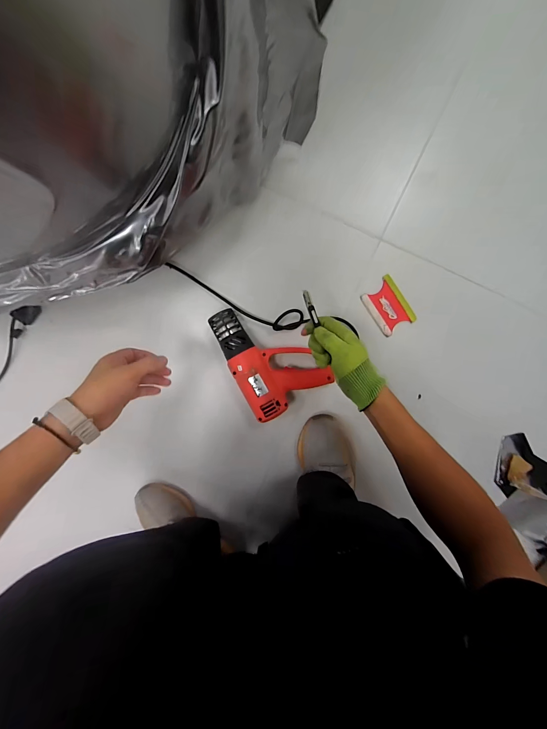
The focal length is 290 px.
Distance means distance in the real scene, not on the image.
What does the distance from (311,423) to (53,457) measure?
415mm

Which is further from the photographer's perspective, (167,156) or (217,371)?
(217,371)

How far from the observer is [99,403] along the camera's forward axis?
35.5 centimetres

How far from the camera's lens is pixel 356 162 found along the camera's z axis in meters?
0.549

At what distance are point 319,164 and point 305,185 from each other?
0.144ft

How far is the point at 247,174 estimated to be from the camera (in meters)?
0.429

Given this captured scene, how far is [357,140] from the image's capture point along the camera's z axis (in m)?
0.541

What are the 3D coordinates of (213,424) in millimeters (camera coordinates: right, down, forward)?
(-130, 130, 635)

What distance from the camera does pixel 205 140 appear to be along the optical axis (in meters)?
0.308

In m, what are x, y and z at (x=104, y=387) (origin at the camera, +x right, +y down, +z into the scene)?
(-0.210, 0.029, 0.364)

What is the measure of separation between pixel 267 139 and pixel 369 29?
1.051ft

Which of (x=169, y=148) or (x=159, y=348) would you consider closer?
(x=169, y=148)

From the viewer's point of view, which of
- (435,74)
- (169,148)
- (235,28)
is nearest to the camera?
(235,28)

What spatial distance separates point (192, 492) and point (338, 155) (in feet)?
2.427

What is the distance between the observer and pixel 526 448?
604 millimetres

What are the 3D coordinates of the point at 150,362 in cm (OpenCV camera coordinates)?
(-17.3, -0.3, 41.2)

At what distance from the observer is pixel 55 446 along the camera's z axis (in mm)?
324

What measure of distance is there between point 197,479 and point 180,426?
12.3 centimetres

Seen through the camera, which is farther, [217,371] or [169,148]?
[217,371]

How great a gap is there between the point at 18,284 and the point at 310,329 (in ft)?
1.316

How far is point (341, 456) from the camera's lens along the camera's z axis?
1.878 feet

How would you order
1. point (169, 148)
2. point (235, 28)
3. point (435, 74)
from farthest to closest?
point (435, 74) > point (169, 148) > point (235, 28)

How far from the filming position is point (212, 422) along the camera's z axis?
2.081 feet
